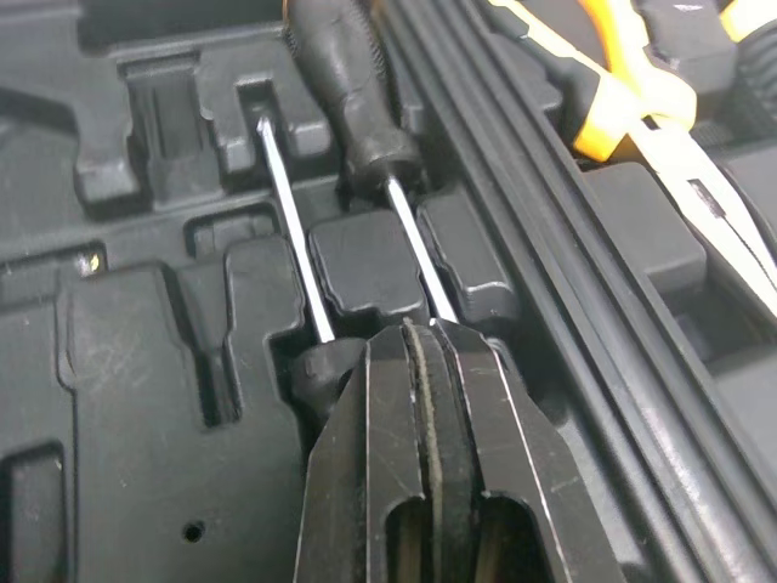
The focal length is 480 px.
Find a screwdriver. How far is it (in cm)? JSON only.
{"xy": [338, 54], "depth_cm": 13.6}
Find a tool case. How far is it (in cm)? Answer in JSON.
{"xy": [158, 440], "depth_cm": 9.4}
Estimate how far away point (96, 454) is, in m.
0.091
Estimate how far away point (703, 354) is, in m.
0.108
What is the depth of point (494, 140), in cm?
12.4
